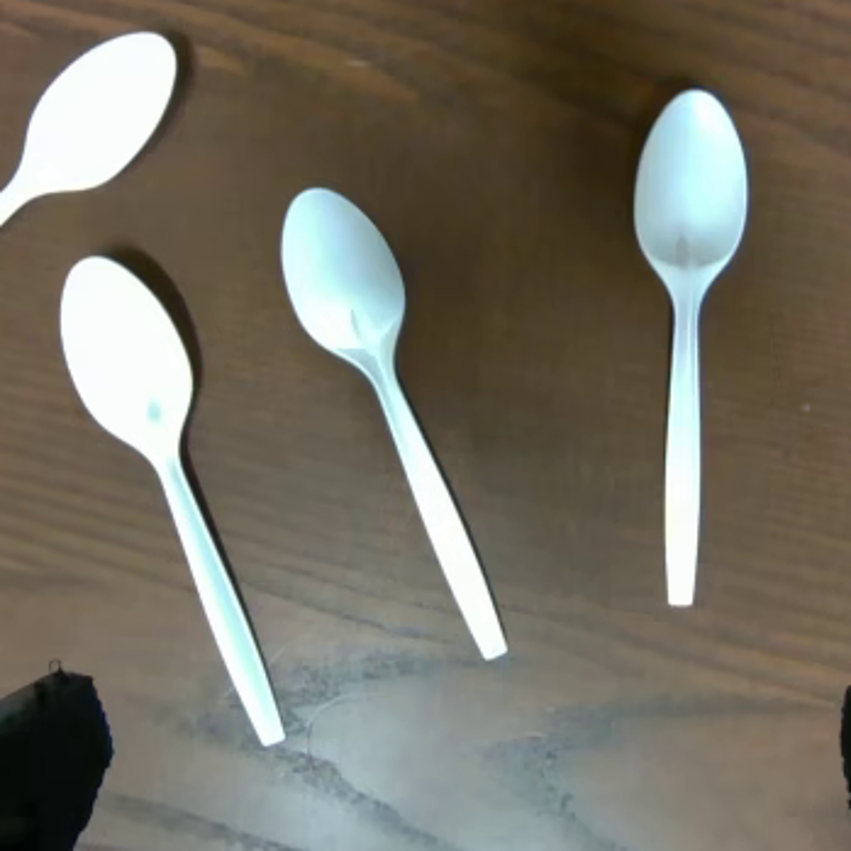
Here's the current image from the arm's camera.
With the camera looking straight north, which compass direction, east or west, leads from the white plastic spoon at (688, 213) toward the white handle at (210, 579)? West
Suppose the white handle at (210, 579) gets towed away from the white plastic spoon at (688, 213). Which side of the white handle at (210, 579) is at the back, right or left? Right
